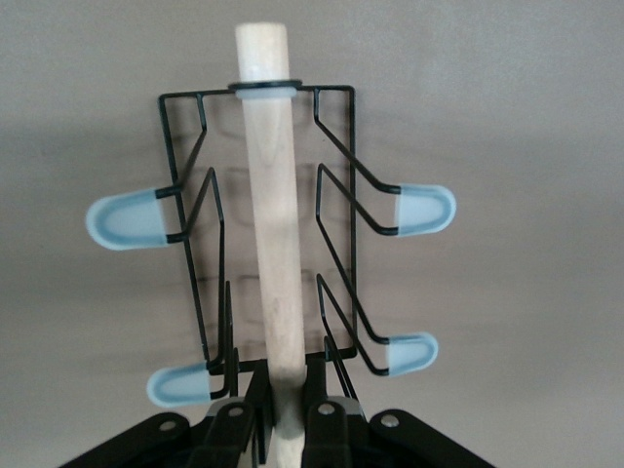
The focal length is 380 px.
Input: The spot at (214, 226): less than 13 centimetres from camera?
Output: no
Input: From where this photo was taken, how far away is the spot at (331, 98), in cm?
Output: approximately 26.3 centimetres
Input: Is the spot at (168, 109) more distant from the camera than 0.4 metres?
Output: no
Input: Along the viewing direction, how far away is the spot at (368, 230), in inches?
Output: approximately 12.0 inches
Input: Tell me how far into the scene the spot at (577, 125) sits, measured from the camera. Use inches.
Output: approximately 11.7 inches
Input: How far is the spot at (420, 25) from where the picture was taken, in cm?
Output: approximately 25.4 centimetres
